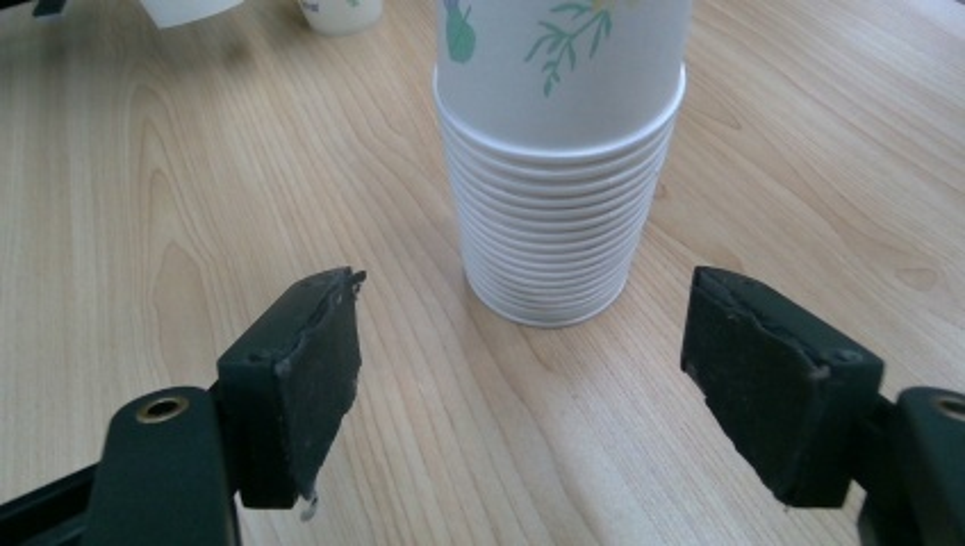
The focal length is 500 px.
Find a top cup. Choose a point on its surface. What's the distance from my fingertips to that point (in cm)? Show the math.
Where the fingertips would meet: pixel (520, 301), depth ≈ 11.2 cm
Top cup: pixel (558, 73), depth ≈ 10.9 cm
Forward = object depth - fingertip depth = 10.9 - 11.2 = -0.3 cm
Right of the fingertips ≈ 0.8 cm
Down from the fingertips ≈ -5.0 cm
Distance = √(forward² + right² + down²) = √((-0.3)² + 0.8² + (-5.0)²) = 5.1 cm
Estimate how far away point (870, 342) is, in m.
0.189
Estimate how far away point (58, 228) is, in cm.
25.5
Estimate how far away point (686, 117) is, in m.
0.265
